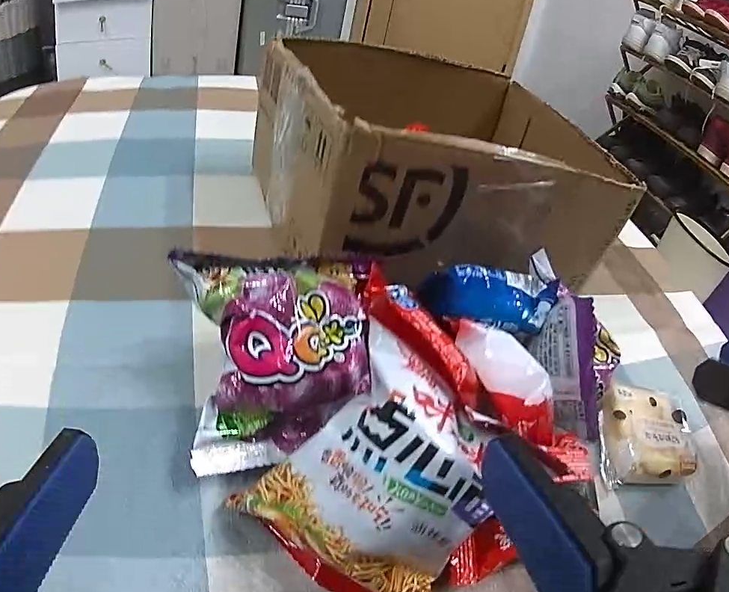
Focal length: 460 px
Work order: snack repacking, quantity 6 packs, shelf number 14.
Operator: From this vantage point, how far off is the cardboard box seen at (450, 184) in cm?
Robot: 24.1 cm
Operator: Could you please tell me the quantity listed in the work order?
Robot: The quantity listed is 6 packs.
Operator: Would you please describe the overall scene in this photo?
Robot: A pile of colorful packaged snacks sits on a table in front of an open box. Dark blue gripper fingers reach in from the lower edges of the view. Behind the table are a white drawer unit and a rack of footwear.
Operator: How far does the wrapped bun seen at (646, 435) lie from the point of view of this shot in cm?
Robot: 25.1 cm
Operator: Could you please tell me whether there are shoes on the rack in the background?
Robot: Yes, there are several pairs of shoes on the rack.
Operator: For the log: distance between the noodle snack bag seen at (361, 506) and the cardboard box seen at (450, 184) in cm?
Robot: 16.7 cm
